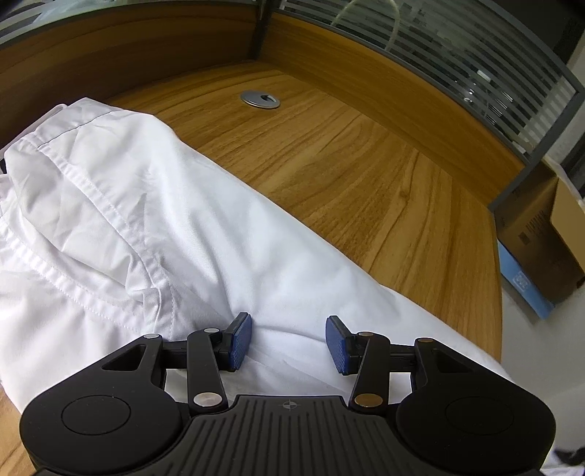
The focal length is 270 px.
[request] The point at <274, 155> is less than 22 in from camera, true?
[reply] Yes.
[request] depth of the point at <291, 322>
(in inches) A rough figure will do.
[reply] 6 in from the camera.
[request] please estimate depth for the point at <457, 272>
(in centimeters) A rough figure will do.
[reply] Roughly 26 cm.
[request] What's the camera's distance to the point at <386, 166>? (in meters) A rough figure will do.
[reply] Around 0.34 m.
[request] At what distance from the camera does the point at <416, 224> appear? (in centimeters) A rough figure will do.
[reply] It's 28 cm away.
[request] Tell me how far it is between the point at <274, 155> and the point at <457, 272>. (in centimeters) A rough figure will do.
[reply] Close to 23 cm.
